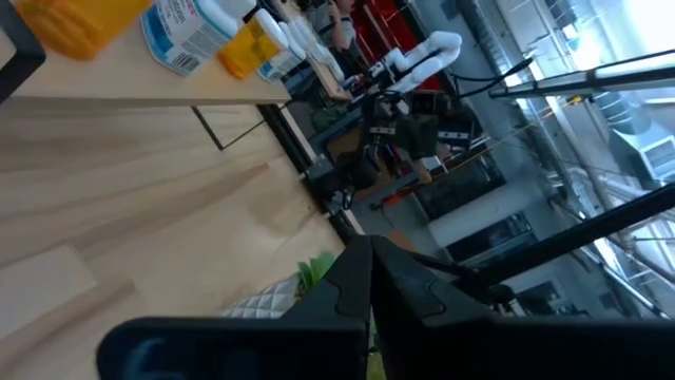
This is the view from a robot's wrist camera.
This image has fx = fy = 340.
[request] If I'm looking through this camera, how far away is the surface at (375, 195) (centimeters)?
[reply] 280.3 cm
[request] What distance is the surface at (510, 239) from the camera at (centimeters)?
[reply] 451.7 cm
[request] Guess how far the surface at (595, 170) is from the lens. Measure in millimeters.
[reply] 3740 mm
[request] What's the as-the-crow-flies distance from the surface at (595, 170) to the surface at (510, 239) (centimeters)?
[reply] 128.5 cm
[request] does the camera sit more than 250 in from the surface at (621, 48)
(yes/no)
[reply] no
